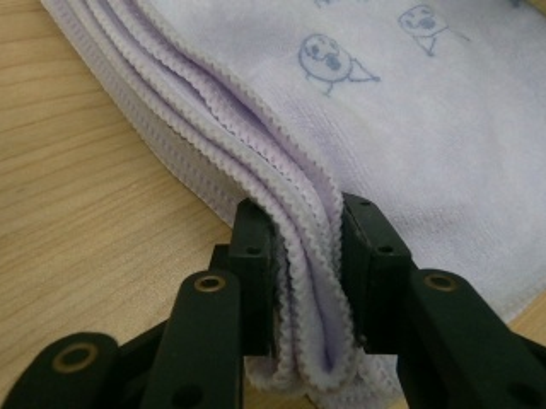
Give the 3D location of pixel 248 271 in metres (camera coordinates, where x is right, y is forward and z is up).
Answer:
(-0.005, 0.074, -0.013)

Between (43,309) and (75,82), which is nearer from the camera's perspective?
(43,309)

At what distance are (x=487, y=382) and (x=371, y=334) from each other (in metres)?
0.034

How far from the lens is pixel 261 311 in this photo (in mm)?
75

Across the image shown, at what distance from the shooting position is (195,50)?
0.311ft

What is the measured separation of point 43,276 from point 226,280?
0.206 feet

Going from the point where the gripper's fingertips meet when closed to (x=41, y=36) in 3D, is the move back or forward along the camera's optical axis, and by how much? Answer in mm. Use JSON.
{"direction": "forward", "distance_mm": 20}

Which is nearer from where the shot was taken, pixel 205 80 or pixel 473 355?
pixel 473 355

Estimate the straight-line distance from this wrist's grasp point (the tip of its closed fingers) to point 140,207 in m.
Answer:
0.049

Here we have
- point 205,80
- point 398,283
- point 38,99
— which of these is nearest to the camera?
point 398,283

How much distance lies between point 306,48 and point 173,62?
0.047m

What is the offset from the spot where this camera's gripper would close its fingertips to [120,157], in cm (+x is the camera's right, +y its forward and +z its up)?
(-5.8, 0.6, 2.3)

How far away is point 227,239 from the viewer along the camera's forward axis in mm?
107

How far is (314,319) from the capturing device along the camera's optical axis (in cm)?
8.7

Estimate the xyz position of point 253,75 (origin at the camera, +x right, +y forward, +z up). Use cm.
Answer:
(-0.6, 10.4, 3.6)

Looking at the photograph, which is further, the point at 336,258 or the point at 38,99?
the point at 38,99

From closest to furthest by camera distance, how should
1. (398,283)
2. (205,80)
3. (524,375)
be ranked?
(524,375), (398,283), (205,80)

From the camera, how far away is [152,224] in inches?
4.46

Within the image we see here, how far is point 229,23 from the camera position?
110 millimetres

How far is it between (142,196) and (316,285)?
6.2 cm

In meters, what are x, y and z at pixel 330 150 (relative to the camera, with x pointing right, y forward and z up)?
(0.016, 0.103, 0.015)

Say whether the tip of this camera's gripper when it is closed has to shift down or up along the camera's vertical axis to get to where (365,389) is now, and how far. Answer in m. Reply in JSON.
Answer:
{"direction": "down", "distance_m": 0.037}

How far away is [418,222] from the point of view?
110mm

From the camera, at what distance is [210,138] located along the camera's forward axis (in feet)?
0.299

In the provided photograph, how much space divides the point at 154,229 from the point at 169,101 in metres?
0.040

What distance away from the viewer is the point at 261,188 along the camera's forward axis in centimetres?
9.0

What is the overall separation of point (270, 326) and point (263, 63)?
7.5 cm
